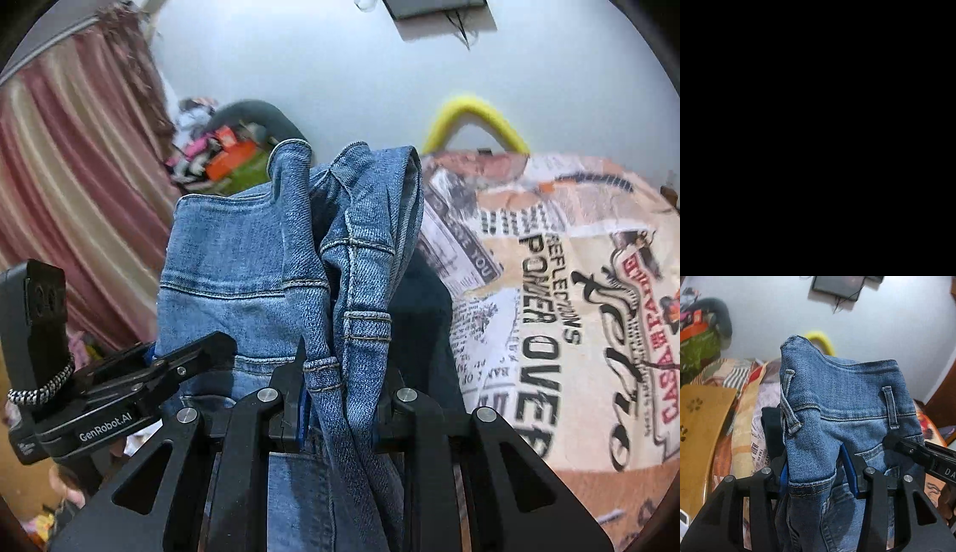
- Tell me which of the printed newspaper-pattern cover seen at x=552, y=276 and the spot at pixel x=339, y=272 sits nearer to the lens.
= spot at pixel x=339, y=272
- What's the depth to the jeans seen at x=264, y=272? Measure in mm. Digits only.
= 153
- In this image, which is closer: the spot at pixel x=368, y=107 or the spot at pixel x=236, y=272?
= spot at pixel x=236, y=272
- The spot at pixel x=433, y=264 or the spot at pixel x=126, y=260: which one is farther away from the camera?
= spot at pixel x=126, y=260
